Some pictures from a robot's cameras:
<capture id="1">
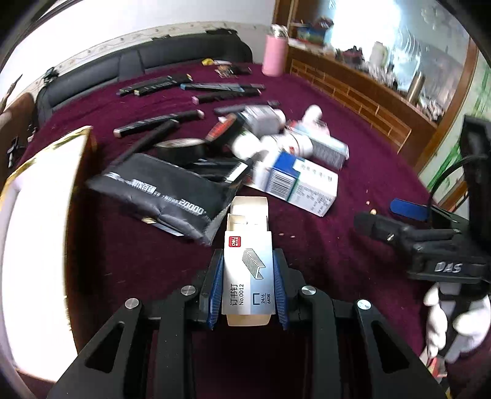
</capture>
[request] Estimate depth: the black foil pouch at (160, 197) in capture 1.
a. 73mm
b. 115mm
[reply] b
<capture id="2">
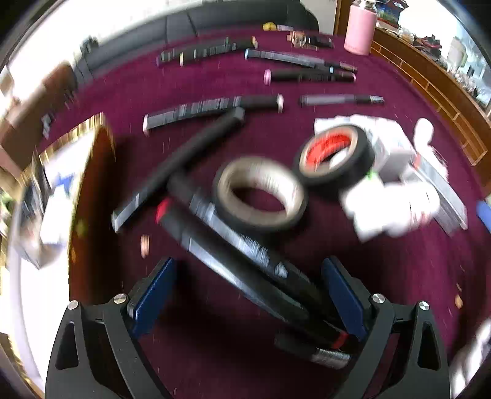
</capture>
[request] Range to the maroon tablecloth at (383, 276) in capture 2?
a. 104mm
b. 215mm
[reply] a
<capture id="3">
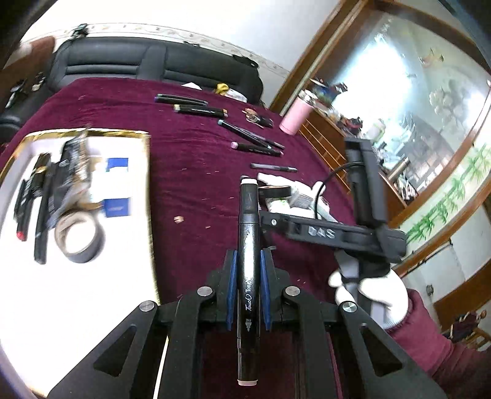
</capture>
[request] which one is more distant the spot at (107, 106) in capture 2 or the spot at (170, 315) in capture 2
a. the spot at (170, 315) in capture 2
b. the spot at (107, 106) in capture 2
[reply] b
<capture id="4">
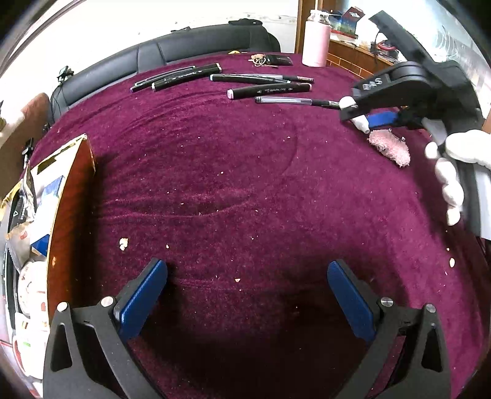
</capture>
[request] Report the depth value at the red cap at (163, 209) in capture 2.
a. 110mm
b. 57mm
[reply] a
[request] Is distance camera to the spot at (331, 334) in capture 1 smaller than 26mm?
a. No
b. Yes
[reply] a
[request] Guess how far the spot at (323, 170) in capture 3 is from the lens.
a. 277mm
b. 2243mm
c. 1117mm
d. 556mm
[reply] d
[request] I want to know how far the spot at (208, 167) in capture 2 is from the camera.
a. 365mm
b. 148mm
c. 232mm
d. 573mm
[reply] b
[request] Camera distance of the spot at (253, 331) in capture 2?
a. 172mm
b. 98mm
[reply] b
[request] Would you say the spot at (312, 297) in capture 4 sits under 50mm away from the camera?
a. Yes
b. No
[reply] b
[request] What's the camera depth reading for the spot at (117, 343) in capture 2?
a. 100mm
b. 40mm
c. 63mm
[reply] b
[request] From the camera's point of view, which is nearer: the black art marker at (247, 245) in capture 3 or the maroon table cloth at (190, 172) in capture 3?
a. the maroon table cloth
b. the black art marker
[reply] b
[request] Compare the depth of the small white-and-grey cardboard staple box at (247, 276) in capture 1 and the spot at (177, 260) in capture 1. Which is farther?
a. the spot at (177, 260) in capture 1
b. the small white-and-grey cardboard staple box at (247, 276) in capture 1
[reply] a
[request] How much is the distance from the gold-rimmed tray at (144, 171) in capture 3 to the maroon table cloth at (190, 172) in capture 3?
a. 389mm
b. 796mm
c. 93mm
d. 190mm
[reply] c
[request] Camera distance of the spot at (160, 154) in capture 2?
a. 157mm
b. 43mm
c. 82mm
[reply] a
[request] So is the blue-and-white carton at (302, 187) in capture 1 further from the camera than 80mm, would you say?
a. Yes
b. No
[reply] a
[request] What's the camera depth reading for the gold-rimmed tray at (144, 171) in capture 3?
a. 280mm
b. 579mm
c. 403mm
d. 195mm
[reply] d
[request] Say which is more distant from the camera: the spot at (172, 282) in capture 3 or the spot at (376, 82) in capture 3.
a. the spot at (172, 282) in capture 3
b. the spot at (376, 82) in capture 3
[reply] b
